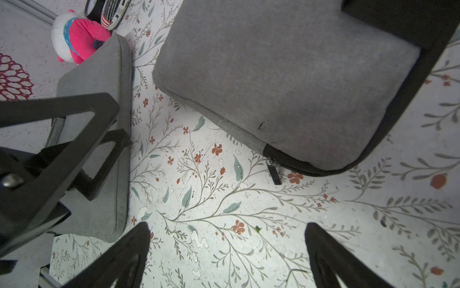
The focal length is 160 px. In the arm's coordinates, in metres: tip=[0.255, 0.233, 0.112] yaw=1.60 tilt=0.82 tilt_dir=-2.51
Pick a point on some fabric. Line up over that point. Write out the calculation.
Fabric: at (291, 59)
Spot straight below the gripper: (276, 206)
Offset right in the picture: about 0.032 m
Offset up in the picture: about 0.133 m
Picture right, in the arm's axes = (cos(yaw), sin(yaw)) = (cos(1.60), sin(1.60)) = (-0.029, 1.000)
Picture up, in the arm's axes = (-sin(yaw), cos(yaw)) = (-1.000, -0.029)
Move = offset right * picture right + offset up * picture up = 0.032 * (-0.029, 1.000) + 0.133 * (-1.000, -0.029) = (-0.134, 0.028) m
New position = tip + move = (0.255, 0.233) + (-0.134, 0.028) = (0.121, 0.261) m
Length of the move = sqrt((-0.134)^2 + 0.028^2) = 0.137 m
Lined up before the move (within 0.02 m)? 0.137 >= 0.02, so no
